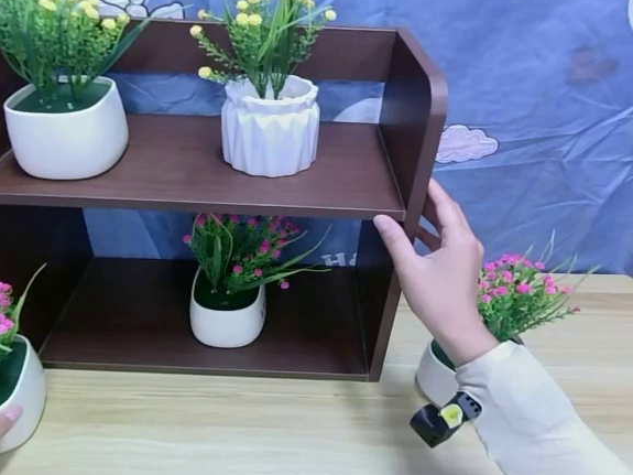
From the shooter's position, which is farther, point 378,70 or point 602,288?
point 602,288

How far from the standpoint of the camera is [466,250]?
0.410 m

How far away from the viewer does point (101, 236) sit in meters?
0.706

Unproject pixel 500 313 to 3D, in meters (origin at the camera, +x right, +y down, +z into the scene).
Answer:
(0.178, 0.082, 0.514)

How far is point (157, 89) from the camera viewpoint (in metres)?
0.568

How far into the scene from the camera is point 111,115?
0.446 metres

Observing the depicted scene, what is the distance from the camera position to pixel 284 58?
43.5 centimetres

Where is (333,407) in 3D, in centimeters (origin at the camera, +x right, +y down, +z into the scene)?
(1.7, 20.2, 56.6)

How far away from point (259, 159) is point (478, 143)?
1.044 feet

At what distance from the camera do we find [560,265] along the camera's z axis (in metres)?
0.769

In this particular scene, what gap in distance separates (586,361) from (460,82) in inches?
15.98

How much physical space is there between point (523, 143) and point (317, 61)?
0.937 feet

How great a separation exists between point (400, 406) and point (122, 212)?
447 mm

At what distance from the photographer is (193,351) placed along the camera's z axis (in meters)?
0.605

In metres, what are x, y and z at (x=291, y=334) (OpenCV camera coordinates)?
(-0.032, 0.132, 0.641)

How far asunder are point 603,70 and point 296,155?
0.380 metres

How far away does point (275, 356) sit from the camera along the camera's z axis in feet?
1.997

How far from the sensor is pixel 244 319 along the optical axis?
1.919ft

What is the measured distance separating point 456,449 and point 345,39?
0.482 metres
